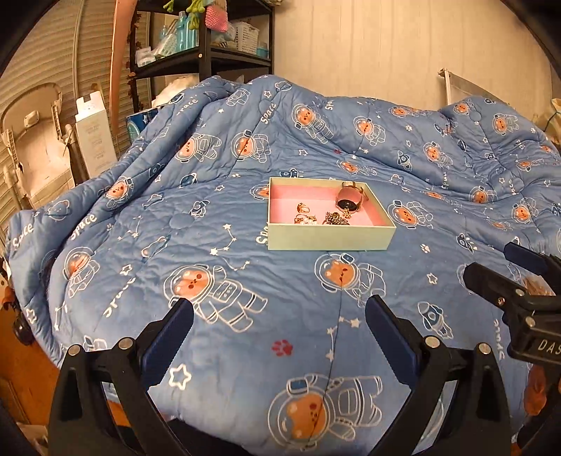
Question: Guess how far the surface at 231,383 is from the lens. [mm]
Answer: That's 165 millimetres.

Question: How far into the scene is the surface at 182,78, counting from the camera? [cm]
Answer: Its depth is about 66.6 centimetres.

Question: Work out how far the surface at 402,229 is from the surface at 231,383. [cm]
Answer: approx 37.2 centimetres

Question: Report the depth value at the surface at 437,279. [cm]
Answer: The depth is 26.8 centimetres.

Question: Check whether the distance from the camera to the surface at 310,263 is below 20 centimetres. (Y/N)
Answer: N

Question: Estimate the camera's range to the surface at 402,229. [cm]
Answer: Around 36.0 centimetres.

